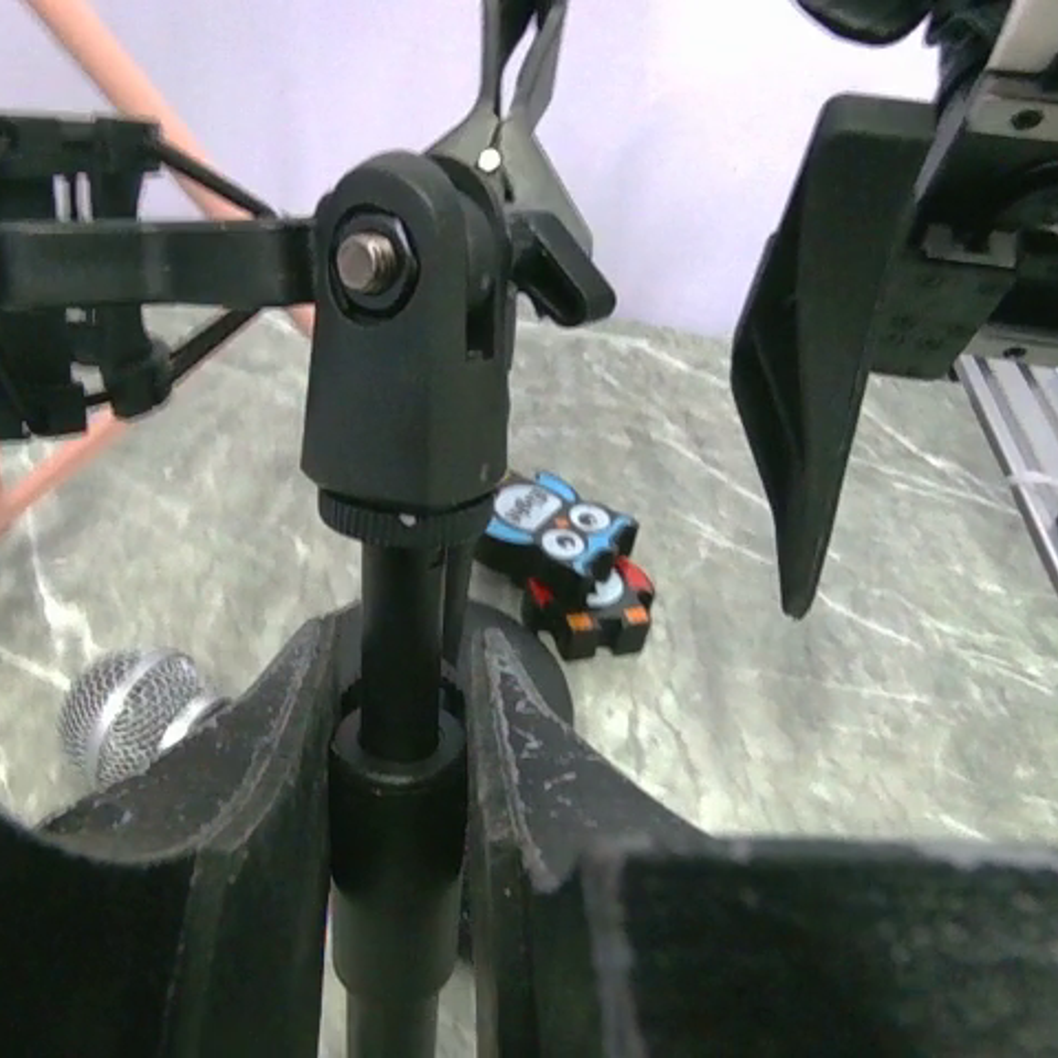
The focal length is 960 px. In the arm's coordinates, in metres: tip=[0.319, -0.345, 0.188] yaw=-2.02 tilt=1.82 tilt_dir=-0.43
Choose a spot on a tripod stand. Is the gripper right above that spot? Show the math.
Tripod stand: at (408, 353)
Spot straight below the gripper: below the picture
Error right in the picture ≈ -0.002 m
Error up in the picture ≈ -0.023 m, after correcting for the viewing angle (in raw pixels, the point is above the landing spot)
Picture right, in the arm's axes = (cos(yaw), sin(yaw)) = (cos(-2.02), sin(-2.02)) = (-0.434, -0.901)
Picture up, in the arm's axes = (-sin(yaw), cos(yaw)) = (0.901, -0.434)
Move = error right × picture right + error up × picture up = -0.002 × (-0.434, -0.901) + (-0.023) × (0.901, -0.434) = (-0.020, 0.012) m
Target = tip + move = (0.319, -0.345) + (-0.020, 0.012) = (0.299, -0.333) m
Length of the move = √((-0.020)² + 0.012²) = 0.023 m
Lined up (within 0.02 m)? 0.023 ≥ 0.02, so no
